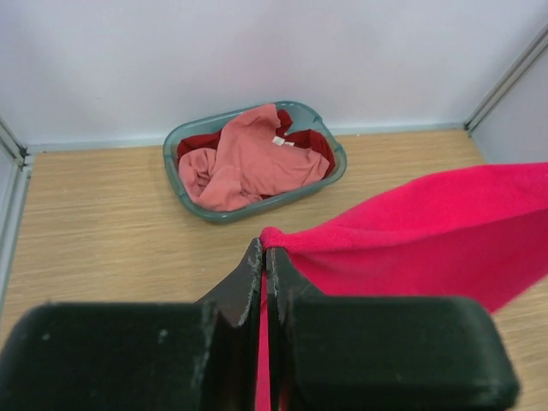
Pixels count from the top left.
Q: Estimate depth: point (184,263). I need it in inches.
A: Approx. 25 in.
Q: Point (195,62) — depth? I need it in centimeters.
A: Approx. 66 cm.
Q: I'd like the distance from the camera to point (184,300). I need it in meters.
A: Approx. 0.61 m.
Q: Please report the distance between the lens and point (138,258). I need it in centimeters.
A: Approx. 64 cm.
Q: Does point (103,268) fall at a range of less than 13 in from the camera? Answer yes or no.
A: No.
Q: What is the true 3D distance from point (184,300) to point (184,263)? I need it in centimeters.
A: Approx. 7 cm.
